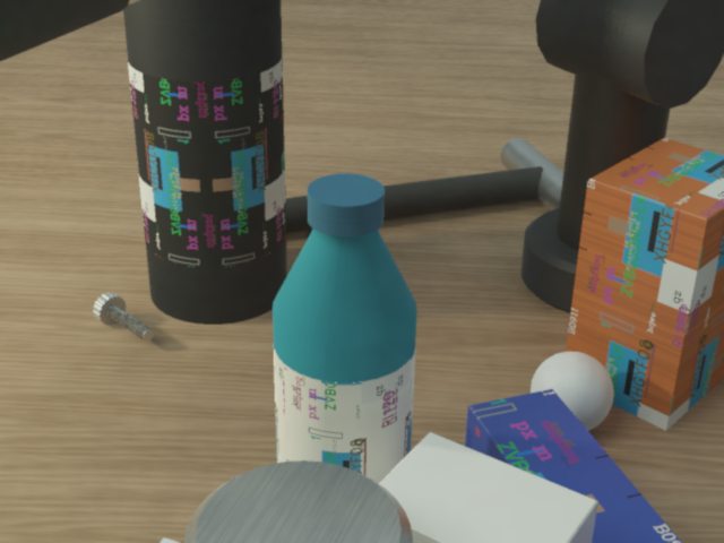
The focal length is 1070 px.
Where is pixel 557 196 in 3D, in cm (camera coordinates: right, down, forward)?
(14.1, -5.4, 77.4)

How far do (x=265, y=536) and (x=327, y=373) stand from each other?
0.095 m

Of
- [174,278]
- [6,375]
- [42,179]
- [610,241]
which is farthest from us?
[42,179]

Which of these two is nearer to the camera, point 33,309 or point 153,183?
point 153,183

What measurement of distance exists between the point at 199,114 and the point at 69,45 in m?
0.595

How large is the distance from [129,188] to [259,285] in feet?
0.709

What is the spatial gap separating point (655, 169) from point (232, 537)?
12.66 inches

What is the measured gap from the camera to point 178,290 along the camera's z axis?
0.648m

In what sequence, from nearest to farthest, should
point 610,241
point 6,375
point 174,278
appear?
point 610,241
point 6,375
point 174,278

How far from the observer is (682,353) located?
1.795 ft

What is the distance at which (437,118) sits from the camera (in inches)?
37.73

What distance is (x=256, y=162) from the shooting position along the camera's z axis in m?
0.615

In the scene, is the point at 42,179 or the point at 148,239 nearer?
the point at 148,239

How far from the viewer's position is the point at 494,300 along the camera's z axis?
2.248 feet

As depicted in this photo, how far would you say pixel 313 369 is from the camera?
1.395 ft

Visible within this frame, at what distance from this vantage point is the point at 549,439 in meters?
0.499

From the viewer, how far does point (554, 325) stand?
2.167 feet

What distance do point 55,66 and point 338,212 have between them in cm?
74.5

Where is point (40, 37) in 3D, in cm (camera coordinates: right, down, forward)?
(-11.7, -8.5, 39.0)

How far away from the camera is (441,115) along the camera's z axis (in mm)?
963

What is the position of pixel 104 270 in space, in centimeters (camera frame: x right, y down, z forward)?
(-17.0, 0.0, 71.1)

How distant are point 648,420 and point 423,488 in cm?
21.1
